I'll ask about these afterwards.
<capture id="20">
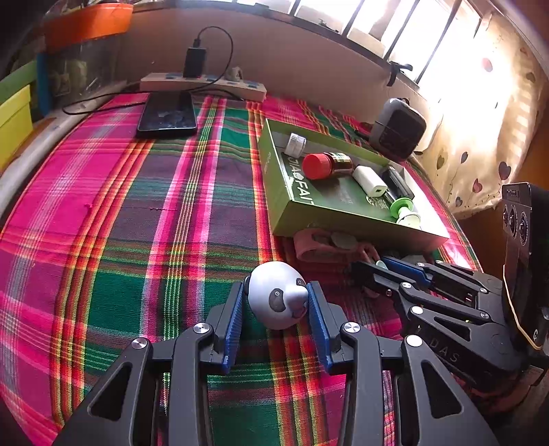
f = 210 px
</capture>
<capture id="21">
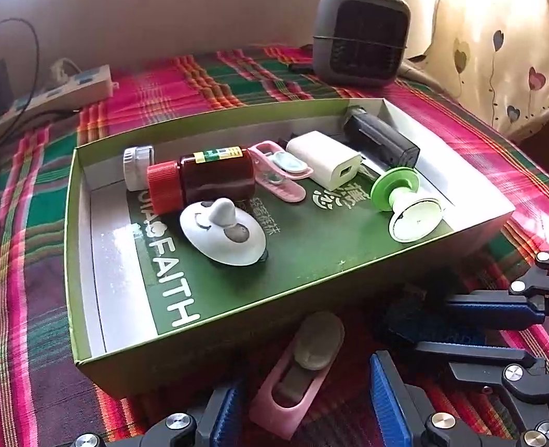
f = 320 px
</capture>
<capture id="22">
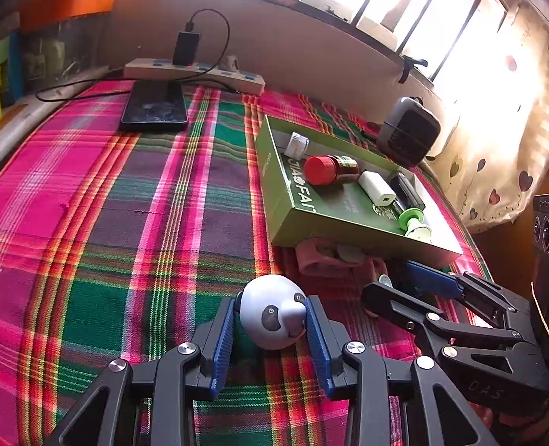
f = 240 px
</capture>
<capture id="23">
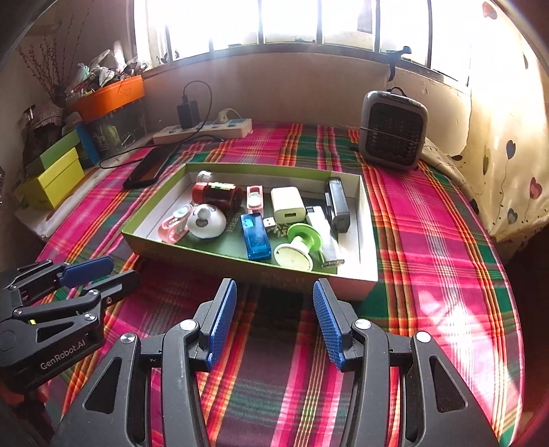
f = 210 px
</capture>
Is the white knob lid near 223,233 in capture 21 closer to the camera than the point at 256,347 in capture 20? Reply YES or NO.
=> NO
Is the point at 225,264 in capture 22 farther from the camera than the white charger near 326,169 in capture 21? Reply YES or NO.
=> NO
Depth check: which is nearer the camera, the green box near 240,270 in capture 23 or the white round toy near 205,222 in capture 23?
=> green box
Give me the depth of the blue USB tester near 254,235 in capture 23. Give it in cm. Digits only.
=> 19.7
